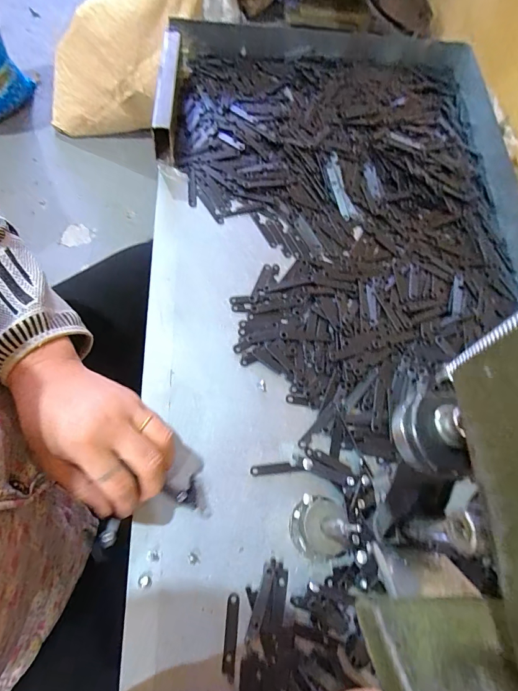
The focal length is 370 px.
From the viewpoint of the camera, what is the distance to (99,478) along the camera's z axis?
0.773 feet

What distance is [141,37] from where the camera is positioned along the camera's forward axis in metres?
1.350

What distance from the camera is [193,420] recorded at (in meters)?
0.318

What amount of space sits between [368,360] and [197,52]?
0.470 metres

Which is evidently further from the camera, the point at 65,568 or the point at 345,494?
the point at 65,568

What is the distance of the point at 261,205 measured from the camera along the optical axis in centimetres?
44.0

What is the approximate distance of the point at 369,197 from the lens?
467mm

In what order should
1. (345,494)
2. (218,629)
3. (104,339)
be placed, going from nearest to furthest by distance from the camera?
1. (218,629)
2. (345,494)
3. (104,339)

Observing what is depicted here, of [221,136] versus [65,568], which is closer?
[65,568]

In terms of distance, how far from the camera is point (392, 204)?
18.33 inches

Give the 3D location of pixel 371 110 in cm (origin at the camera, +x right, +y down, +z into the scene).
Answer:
(13.7, -28.5, 51.3)

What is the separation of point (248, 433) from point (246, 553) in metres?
0.096

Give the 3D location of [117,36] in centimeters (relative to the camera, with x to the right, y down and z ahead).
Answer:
(-48.2, -102.7, 135.7)

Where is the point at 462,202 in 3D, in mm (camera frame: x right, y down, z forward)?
(233, -161, 476)

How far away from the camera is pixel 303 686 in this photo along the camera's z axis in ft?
0.785

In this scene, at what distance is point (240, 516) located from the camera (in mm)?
288

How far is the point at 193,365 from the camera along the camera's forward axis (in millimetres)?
343

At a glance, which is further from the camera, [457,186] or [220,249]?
[457,186]

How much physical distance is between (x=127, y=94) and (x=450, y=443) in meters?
1.723

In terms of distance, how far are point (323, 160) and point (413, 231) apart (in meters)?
0.135

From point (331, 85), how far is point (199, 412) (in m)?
0.462

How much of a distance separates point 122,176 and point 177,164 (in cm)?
121.8

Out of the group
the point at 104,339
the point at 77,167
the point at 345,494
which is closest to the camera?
the point at 345,494
